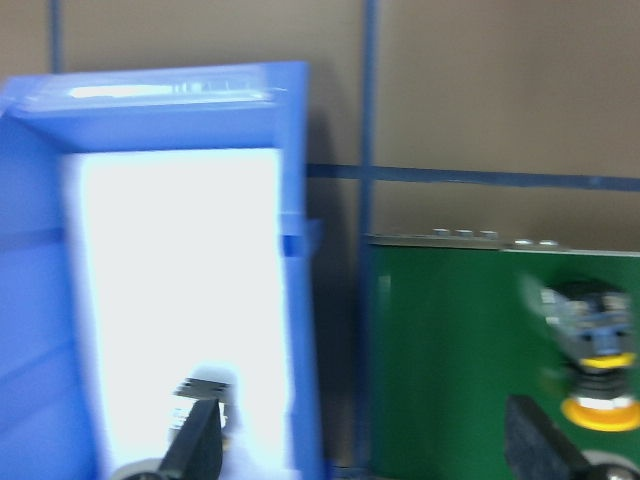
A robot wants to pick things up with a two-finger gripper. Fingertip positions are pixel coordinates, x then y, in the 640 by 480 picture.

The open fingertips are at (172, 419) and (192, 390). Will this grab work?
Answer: No

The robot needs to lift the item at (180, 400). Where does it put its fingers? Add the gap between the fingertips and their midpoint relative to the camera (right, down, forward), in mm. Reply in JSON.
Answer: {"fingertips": [[171, 374], [203, 416]], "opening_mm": 39, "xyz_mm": [-98, 111, 334]}

